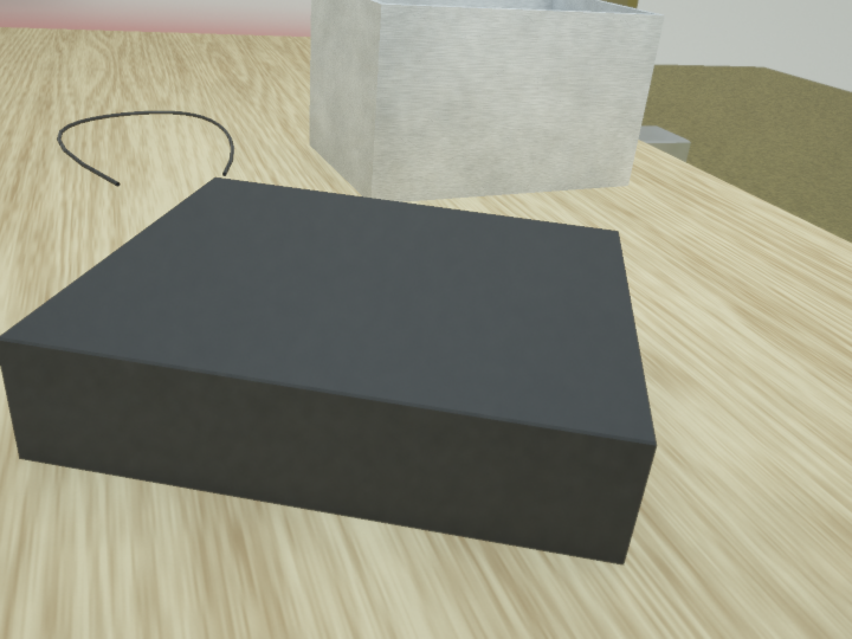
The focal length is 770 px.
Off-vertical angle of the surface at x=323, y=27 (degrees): 0 deg
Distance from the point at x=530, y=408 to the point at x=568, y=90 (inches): 15.5 inches
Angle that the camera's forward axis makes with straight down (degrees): 62 deg
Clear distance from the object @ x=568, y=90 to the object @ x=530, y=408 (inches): 5.1 inches
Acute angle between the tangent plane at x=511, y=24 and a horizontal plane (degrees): 90 deg
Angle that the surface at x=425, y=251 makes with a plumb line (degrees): 90 deg
